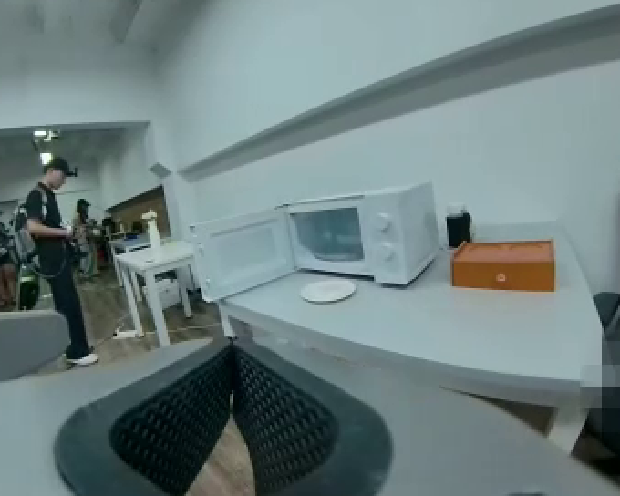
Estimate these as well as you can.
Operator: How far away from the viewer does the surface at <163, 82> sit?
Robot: 2.40 metres.
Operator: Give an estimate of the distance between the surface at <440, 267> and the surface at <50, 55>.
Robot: 3.50 metres.
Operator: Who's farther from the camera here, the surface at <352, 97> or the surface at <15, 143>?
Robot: The surface at <15, 143>.
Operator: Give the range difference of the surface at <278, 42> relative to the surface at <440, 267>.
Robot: 0.56 metres.
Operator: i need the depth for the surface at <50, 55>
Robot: 1.49 metres.
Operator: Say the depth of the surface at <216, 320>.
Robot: 2.43 metres.
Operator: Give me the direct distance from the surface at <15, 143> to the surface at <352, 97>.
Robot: 6.09 metres.
